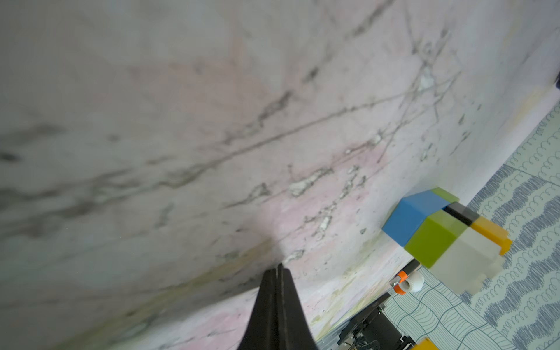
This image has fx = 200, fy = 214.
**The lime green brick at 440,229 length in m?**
0.039

